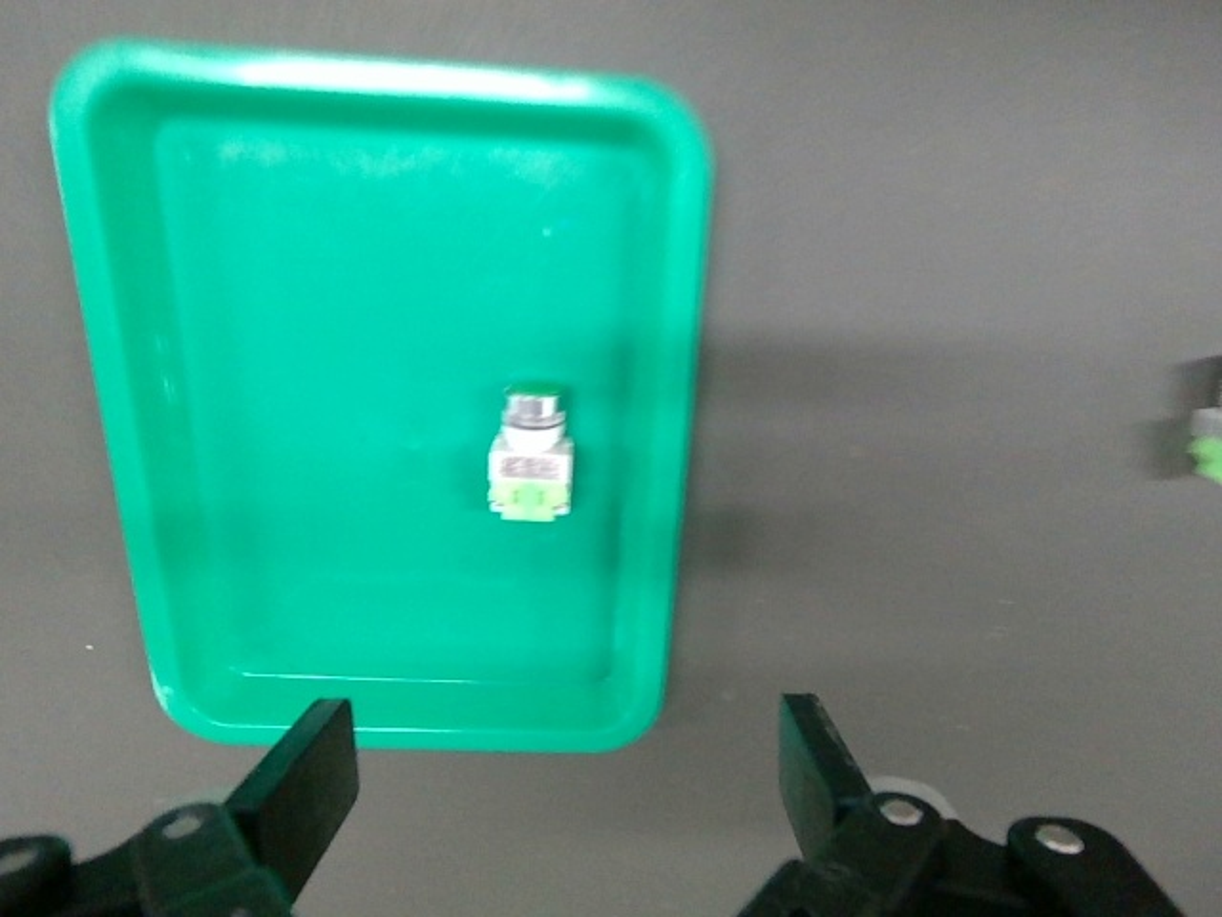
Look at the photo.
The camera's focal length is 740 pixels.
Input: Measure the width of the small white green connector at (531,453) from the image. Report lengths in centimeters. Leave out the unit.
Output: 3.8
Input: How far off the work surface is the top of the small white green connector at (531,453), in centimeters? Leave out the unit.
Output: 3.0
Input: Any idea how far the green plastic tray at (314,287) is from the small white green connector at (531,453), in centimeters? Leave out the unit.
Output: 12.6
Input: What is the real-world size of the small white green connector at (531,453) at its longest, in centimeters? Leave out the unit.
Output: 6.4
